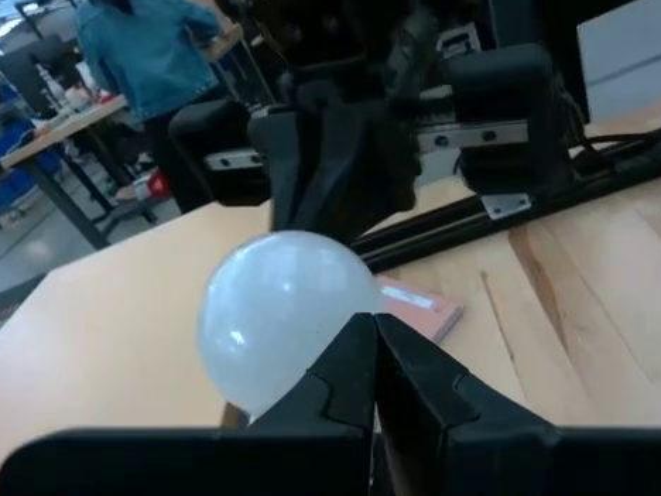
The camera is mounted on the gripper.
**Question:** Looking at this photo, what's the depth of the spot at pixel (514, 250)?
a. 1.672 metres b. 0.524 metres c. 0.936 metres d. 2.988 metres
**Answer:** b

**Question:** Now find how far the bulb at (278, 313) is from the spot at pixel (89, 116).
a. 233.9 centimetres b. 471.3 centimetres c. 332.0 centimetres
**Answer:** a

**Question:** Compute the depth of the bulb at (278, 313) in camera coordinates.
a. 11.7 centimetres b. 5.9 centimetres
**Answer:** a

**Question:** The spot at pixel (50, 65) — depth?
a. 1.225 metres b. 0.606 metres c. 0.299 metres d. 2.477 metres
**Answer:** d

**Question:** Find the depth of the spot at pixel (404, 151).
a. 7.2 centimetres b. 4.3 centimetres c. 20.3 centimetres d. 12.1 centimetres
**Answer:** c

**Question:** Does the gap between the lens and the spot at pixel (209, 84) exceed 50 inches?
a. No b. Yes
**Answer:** b

